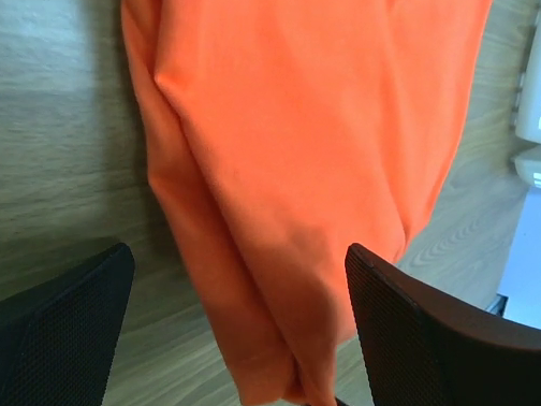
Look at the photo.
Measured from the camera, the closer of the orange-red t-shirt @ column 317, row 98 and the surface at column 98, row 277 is the surface at column 98, row 277.
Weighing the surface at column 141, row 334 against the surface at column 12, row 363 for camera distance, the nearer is the surface at column 12, row 363.
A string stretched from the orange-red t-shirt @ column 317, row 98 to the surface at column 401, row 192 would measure ninety-two millimetres.
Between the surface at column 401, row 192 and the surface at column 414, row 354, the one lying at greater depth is the surface at column 401, row 192.
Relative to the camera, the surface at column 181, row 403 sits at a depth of two hundred one millimetres.
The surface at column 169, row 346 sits one hundred eighty-four millimetres from the camera.
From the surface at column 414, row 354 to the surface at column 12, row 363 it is seventy-eight millimetres.
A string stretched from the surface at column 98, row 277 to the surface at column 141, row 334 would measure sixty-five millimetres.
